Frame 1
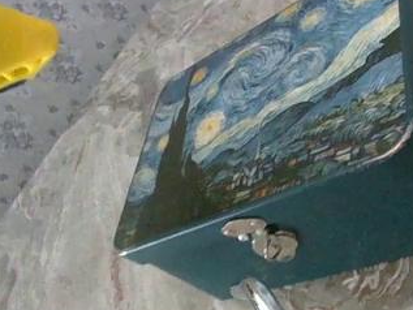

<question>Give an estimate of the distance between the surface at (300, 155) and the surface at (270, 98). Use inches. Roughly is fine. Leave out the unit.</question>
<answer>2</answer>
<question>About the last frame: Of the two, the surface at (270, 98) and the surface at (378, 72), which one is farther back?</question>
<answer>surface at (270, 98)</answer>
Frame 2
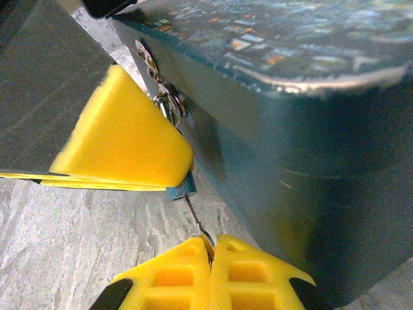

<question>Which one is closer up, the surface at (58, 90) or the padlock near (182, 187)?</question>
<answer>surface at (58, 90)</answer>
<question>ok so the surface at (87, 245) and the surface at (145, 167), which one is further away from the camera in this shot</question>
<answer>surface at (87, 245)</answer>
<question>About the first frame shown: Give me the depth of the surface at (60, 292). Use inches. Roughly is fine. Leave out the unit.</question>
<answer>18</answer>
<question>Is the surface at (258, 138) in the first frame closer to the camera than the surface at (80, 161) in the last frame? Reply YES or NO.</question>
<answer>NO</answer>
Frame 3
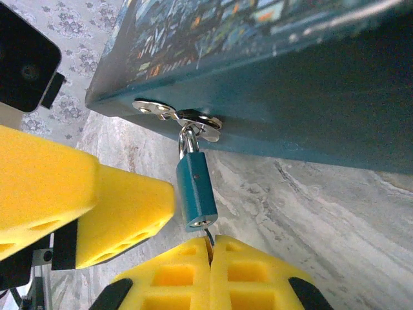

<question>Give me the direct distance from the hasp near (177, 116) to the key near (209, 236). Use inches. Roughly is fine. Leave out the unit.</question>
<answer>2</answer>
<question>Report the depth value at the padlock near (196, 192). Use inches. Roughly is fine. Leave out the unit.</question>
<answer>3</answer>
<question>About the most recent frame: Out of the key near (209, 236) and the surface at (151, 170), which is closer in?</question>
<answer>key near (209, 236)</answer>
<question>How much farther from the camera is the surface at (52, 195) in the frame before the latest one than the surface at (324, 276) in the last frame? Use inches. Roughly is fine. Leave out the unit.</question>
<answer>6</answer>
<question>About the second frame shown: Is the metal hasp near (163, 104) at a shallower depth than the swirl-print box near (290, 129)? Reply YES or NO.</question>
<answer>NO</answer>
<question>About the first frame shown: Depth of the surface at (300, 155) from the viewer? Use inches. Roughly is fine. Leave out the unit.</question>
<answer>8</answer>
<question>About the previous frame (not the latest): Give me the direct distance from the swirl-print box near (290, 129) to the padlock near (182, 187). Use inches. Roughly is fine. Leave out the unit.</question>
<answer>2</answer>
